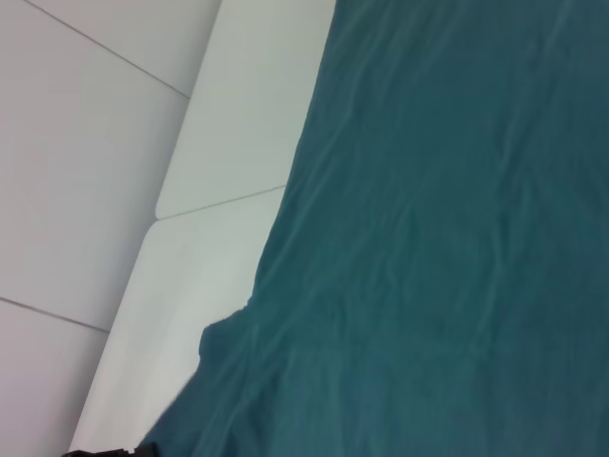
Q1. In this picture, how far from the camera is pixel (427, 176), in inches?
A1. 18.5 inches

Q2. So how far away from us is pixel (189, 33) in this picture, in inches?
A2. 38.6 inches

Q3. Pixel (560, 296) and pixel (47, 378): how much farther off is the second one, in inches?
A3. 17.6 inches

Q4. How far is pixel (598, 38) from where the picture was taken, in inches?
A4. 15.7 inches

Q5. How far apart, point to point, are pixel (598, 38) and pixel (346, 134), in inches?
A5. 9.3 inches

Q6. Estimate the true distance between pixel (47, 378) and pixel (169, 349). [inches]
A6. 8.8 inches

Q7. Tell me if pixel (346, 134) is beyond 41 inches from the camera. Answer yes or no.
A7. no

Q8. Depth to pixel (169, 349), please. [inches]
A8. 26.6 inches

